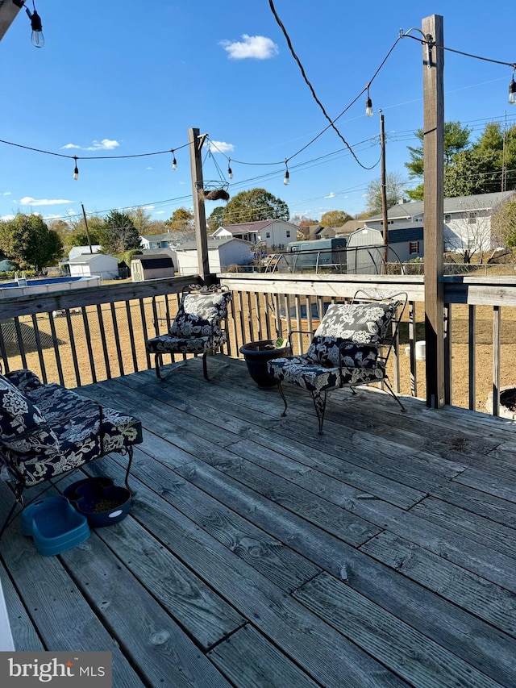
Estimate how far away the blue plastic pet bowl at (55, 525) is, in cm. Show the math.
Endpoints: (25, 535), (77, 511)
Physical span ≈ 24.6 cm
Span in pixels = √((77 − 25)² + (535 − 511)²) = 57 px
Focal length ≈ 460 px
Distance = focal length × physical span ÷ span in pixels = 460 × 24.6 ÷ 57 = 198.5 cm
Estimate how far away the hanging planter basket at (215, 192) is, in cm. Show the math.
Endpoints: (197, 191), (229, 197)
Physical span ≈ 32.5 cm
Span in pixels = √((229 − 197)² + (197 − 191)²) = 33 px
Distance = focal length × physical span ÷ span in pixels = 460 × 32.5 ÷ 33 = 453.0 cm
